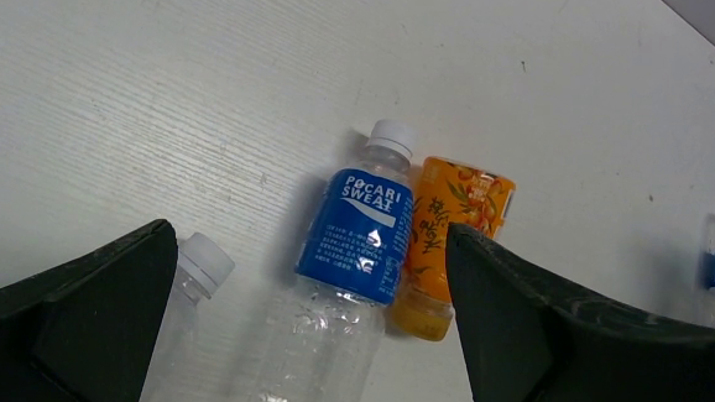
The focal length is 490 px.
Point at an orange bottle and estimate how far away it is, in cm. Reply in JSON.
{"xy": [454, 192], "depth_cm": 30.4}
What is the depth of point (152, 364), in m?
0.28
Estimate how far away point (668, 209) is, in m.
0.50
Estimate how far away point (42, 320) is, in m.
0.08
